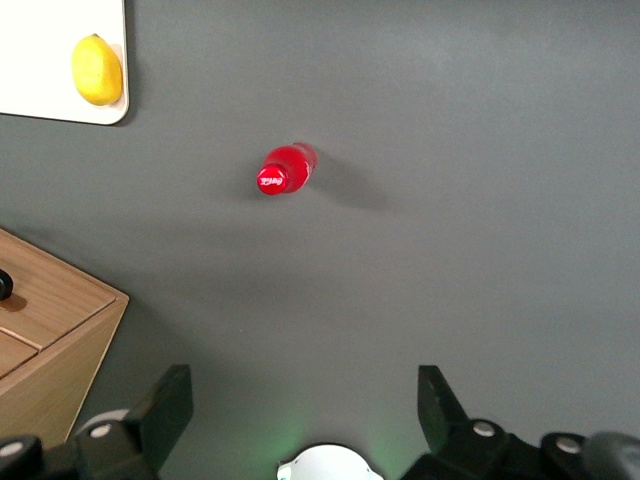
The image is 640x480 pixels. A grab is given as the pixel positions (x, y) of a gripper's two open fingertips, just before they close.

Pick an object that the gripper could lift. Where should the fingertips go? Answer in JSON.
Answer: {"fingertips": [[78, 103], [138, 87]]}

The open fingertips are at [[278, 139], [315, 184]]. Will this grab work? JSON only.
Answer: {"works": false, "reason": "slips"}

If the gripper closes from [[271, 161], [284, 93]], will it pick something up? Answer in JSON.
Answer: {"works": false, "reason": "finger_hits_object"}

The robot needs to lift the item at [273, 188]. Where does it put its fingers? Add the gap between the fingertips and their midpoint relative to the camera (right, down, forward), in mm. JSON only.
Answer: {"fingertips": [[264, 152], [301, 196]], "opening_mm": 56, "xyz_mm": [-41, -65, 382]}

